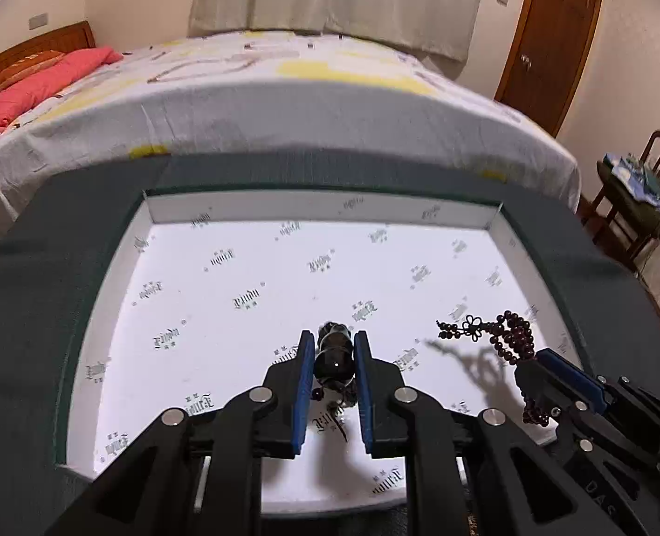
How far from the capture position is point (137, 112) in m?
0.317

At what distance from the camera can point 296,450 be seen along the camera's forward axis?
0.063 metres

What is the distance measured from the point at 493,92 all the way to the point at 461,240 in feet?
6.858

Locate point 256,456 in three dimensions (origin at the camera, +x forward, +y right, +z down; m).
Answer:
(0.056, -0.018, 0.045)

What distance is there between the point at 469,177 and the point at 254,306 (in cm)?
36.7

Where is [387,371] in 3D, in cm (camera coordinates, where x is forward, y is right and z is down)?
(9.1, 1.9, 3.5)

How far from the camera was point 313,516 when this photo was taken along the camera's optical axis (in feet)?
0.271

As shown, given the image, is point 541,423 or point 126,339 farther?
point 126,339

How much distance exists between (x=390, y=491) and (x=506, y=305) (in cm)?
16.7

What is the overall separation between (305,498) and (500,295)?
0.674ft

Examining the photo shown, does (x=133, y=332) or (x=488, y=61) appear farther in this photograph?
(x=488, y=61)

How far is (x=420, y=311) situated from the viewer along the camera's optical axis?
0.191m

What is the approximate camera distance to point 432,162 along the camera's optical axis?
403mm

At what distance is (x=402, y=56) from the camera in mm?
1022

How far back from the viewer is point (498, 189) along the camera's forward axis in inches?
14.69

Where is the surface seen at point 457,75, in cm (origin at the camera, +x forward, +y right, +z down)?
(146.5, 84.6, -129.4)

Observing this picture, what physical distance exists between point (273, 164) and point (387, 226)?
175 millimetres

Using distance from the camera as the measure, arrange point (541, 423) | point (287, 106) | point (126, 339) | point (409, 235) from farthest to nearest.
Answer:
1. point (287, 106)
2. point (409, 235)
3. point (126, 339)
4. point (541, 423)

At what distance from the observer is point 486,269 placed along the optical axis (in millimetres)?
226

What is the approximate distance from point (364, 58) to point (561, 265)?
0.672 m

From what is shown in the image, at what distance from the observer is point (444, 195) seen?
0.237 metres

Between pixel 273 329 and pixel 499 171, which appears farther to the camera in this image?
pixel 499 171

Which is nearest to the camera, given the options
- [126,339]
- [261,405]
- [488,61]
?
[261,405]
